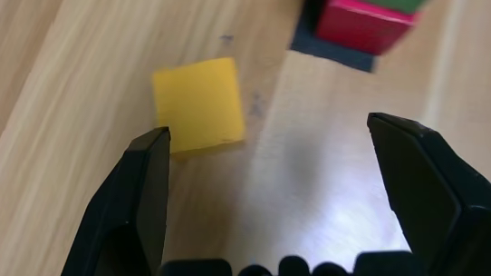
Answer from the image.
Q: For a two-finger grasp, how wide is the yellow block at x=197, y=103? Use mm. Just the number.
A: 38
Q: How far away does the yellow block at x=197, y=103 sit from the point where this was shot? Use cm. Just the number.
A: 15.9
